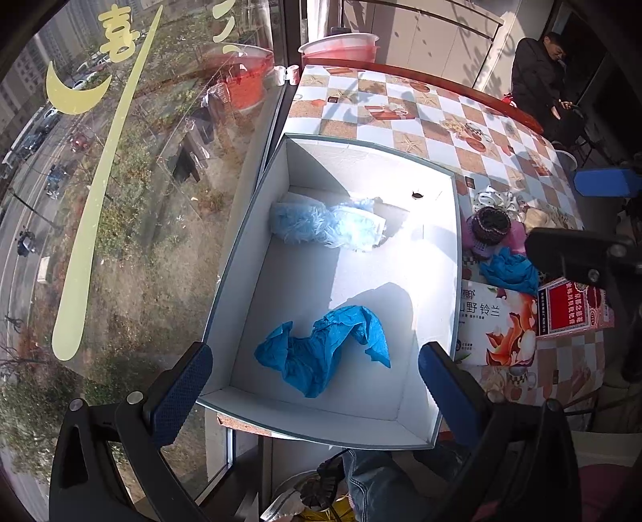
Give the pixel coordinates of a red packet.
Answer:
(574,307)

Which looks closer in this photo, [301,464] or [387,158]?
[387,158]

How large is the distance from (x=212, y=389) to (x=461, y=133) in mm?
602

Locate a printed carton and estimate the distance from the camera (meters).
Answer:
(498, 325), 0.210 meters

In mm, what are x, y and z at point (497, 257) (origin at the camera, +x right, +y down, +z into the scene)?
(245, -21, 266)

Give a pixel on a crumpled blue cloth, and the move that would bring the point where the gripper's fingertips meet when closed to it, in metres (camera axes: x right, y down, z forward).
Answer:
(325,349), offset (0.011, 0.041, 0.109)

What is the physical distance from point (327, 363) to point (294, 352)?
3.6cm

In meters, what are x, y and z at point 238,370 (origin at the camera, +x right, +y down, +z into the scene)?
(-0.086, 0.110, 0.255)

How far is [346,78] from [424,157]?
282 millimetres

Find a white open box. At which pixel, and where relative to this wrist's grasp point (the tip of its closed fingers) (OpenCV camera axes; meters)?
[257, 225], offset (-0.058, -0.084, 0.111)

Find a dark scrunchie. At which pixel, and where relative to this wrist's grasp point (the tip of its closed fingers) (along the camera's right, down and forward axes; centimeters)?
(490,225), offset (22.7, -9.7, 12.6)

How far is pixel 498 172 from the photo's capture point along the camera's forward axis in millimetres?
362

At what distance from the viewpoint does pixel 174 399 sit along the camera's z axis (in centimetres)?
7.0

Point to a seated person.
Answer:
(542, 76)

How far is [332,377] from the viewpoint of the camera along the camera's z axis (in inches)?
10.02

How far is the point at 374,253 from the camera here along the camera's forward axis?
0.990ft

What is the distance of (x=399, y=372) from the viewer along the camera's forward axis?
25.7cm

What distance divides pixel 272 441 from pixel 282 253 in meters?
0.710

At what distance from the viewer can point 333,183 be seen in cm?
31.6

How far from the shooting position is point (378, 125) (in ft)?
1.260

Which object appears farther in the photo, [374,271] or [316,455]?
[316,455]

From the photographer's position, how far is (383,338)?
232 mm
